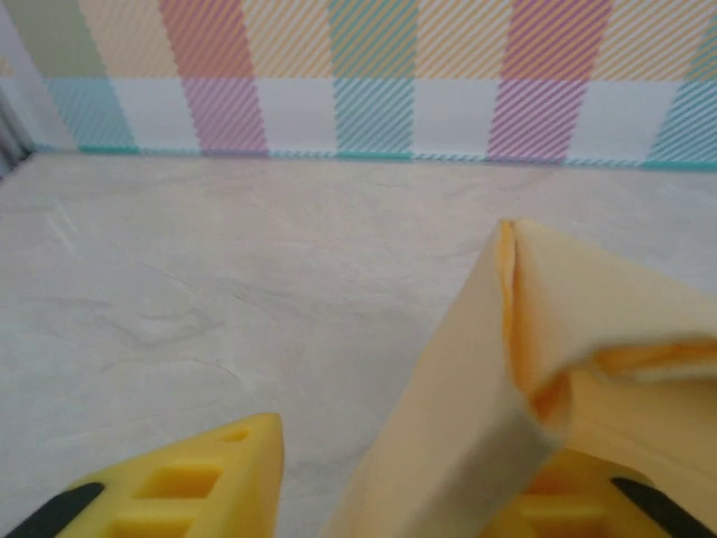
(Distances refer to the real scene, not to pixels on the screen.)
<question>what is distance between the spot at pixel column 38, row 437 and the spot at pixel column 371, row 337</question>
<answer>Best guess: 8.8in.</answer>
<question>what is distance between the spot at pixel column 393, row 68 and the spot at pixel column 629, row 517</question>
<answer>Best guess: 18.4in.</answer>
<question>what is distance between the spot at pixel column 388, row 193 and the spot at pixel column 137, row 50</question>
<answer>Best guess: 12.5in.</answer>
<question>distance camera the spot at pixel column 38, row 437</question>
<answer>Approximately 10.8in.</answer>
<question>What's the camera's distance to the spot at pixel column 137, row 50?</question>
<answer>Maybe 18.7in.</answer>
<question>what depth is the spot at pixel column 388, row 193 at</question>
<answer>Its depth is about 17.6in.</answer>
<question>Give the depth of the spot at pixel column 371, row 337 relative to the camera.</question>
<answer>The camera is 12.6in from the spot at pixel column 371, row 337.</answer>
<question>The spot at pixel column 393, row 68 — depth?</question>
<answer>It's about 17.9in away.</answer>
